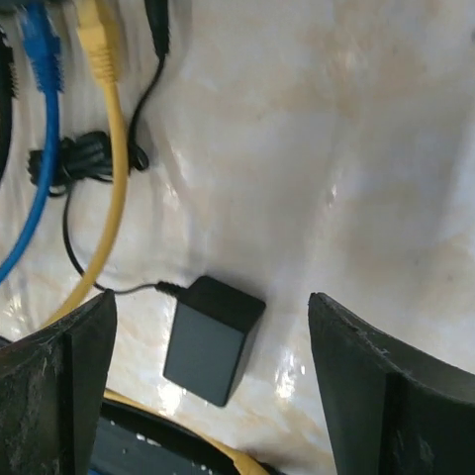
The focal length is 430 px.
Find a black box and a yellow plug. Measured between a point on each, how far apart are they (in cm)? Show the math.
Black box: at (218, 311), depth ≈ 18.3 cm
Yellow plug: at (98, 34), depth ≈ 16.0 cm
Offset in the image plane ≈ 11.7 cm
Depth offset = 18.3 - 16.0 = 2.3 cm
Straight-line distance = sqrt(offset in the image plane^2 + depth offset^2) = sqrt(11.7^2 + 2.3^2) = 11.9 cm
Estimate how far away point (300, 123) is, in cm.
15.8
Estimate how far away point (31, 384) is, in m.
0.08
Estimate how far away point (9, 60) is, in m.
0.19
